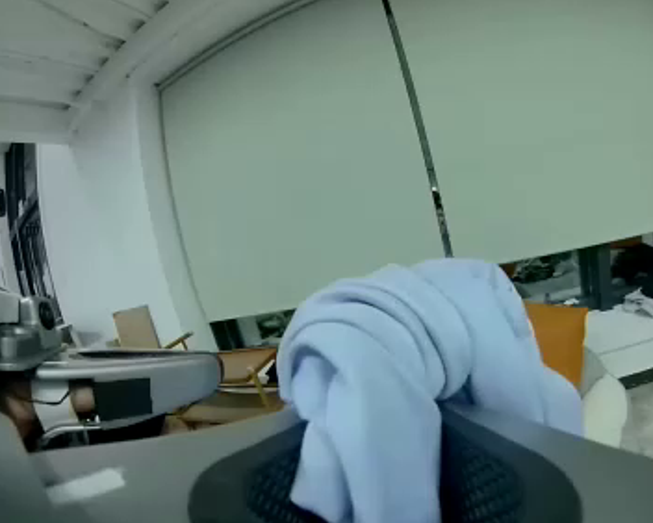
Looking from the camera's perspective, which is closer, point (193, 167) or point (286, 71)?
point (286, 71)

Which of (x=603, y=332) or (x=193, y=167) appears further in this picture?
(x=193, y=167)

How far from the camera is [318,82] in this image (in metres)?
1.41

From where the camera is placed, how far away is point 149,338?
2.07 metres

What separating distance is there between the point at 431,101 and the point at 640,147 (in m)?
1.09

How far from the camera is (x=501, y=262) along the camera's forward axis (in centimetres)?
117.1

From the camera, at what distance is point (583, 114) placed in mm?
879

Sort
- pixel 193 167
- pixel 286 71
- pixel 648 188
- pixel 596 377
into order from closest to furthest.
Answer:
pixel 596 377 < pixel 648 188 < pixel 286 71 < pixel 193 167

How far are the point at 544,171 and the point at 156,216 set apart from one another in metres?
2.33

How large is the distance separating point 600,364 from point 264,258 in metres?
1.79

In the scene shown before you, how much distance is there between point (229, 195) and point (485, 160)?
148.6 centimetres

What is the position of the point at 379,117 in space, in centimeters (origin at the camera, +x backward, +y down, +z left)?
(-130.9, -72.4, -23.9)

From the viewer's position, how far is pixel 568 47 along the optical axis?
2.755ft

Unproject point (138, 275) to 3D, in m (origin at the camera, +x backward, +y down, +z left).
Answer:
(-2.012, 0.091, 1.416)

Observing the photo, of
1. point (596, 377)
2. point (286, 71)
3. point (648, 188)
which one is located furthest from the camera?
point (286, 71)

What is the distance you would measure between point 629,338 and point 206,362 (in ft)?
5.39

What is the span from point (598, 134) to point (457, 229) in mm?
857

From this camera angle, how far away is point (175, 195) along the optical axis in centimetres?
198.8

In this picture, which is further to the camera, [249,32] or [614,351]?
[249,32]

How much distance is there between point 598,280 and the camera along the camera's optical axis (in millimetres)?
1026

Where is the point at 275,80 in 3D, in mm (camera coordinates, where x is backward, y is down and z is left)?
(-1512, -1038, 332)

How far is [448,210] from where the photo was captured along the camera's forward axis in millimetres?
1244

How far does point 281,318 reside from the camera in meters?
2.67
